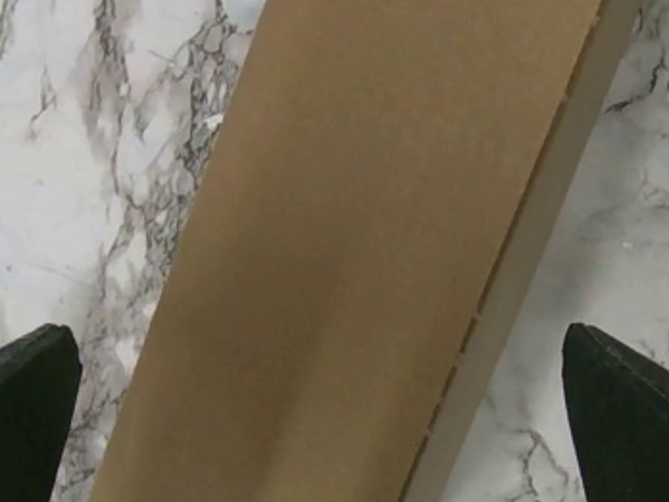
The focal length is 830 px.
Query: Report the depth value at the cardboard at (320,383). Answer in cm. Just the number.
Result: 15.7
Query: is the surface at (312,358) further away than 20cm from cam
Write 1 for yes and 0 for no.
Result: 0
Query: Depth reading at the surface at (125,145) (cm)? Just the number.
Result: 37.7
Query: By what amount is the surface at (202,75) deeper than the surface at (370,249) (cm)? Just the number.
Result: 21.1
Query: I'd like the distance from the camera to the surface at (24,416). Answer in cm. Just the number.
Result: 12.6
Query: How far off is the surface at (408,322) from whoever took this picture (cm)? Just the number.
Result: 15.1
